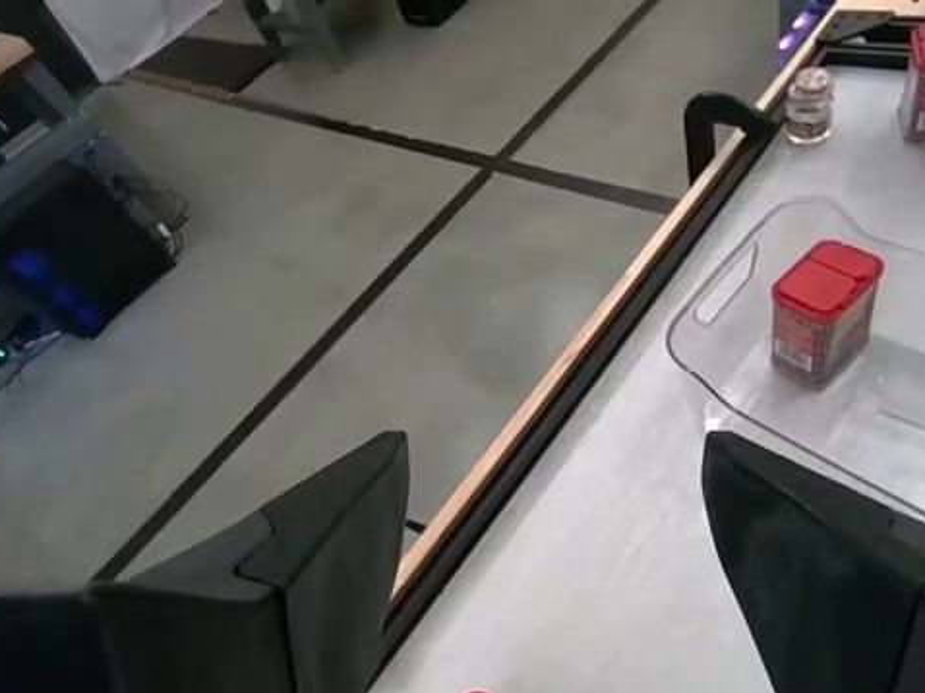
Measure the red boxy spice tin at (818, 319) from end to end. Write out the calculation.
Real size: about 10.3 cm
Edge pixels: (805, 382), (836, 242)
Size in pixels = sqrt((836 - 805)^2 + (382 - 242)^2) = 143 px
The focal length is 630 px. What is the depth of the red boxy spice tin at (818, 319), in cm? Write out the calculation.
Distance from the camera = focal length * real size / size in pixels = 630 * 10.3 / 143 = 45.4 cm
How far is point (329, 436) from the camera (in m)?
1.787
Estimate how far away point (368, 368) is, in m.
1.912
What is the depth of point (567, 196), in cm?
213.5
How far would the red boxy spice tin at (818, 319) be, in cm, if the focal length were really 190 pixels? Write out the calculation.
Distance from the camera = focal length * real size / size in pixels = 190 * 10.3 / 143 = 13.7 cm
